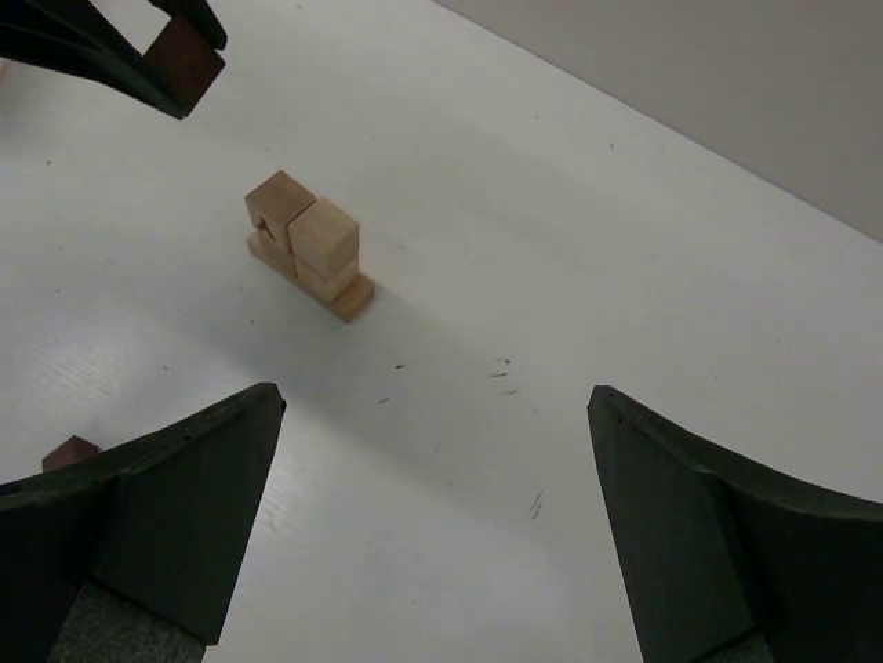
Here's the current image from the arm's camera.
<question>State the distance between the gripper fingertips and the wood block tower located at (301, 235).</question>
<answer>Around 19.3 centimeters</answer>
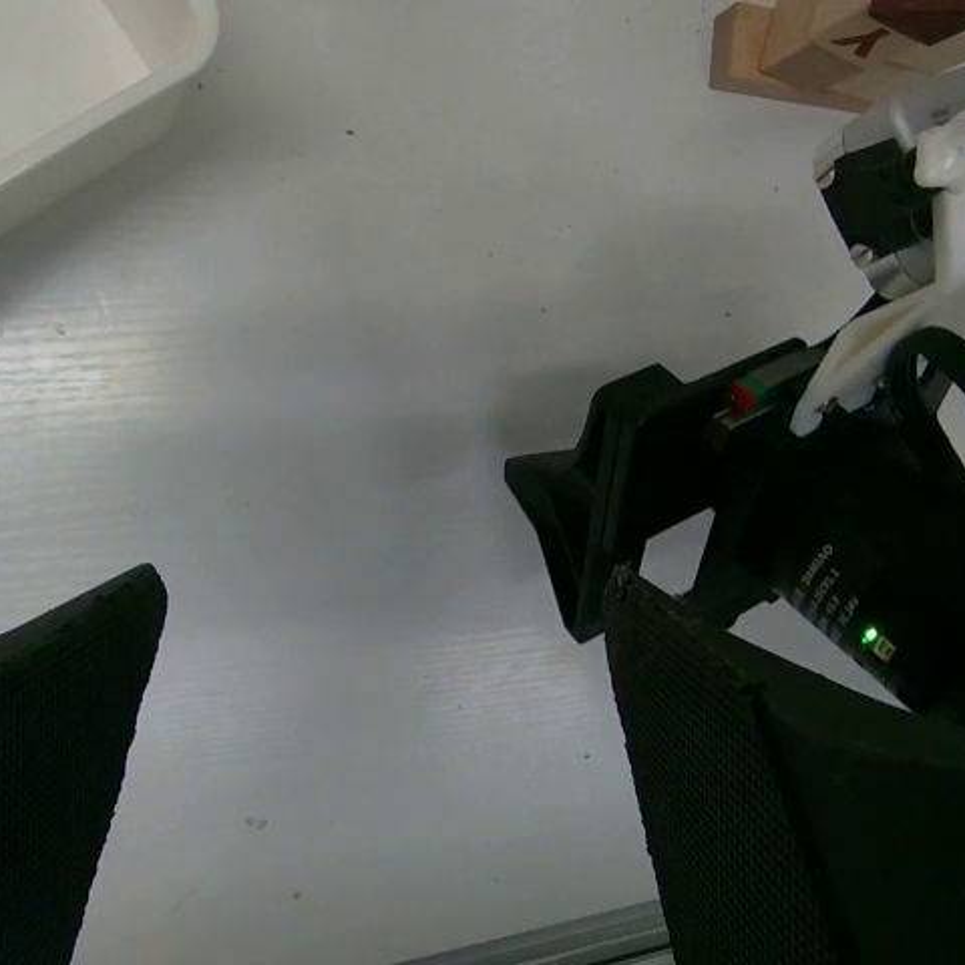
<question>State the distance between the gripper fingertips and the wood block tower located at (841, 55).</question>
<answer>Around 29.7 centimeters</answer>
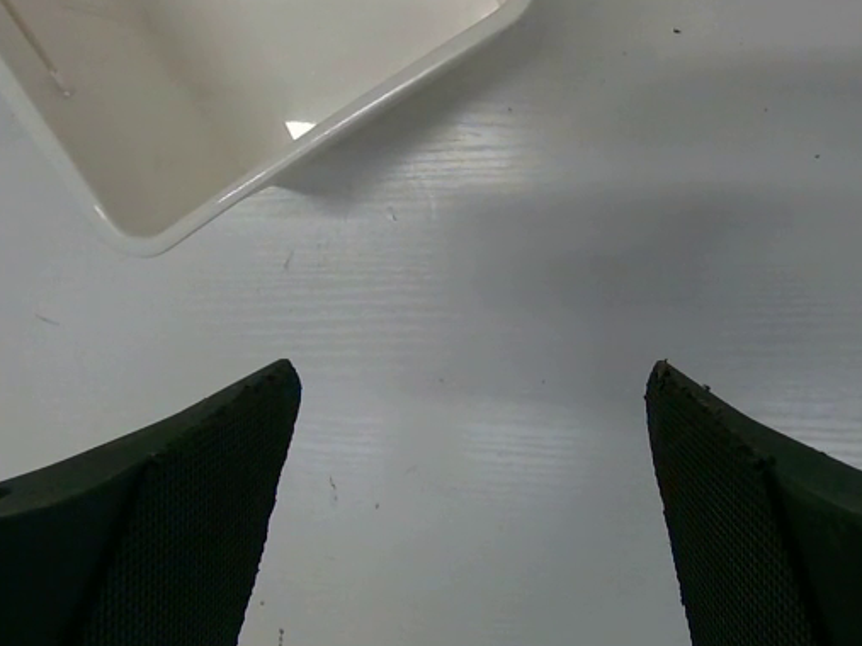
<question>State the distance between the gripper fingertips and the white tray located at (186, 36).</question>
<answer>Around 20.2 centimeters</answer>
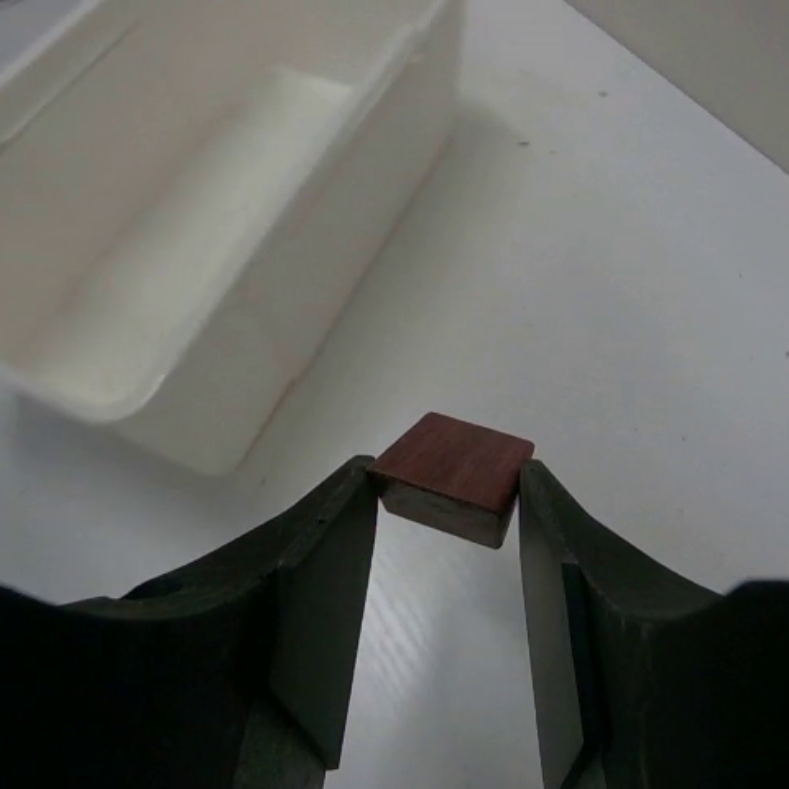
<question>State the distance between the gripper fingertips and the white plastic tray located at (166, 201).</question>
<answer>Around 27.8 centimeters</answer>
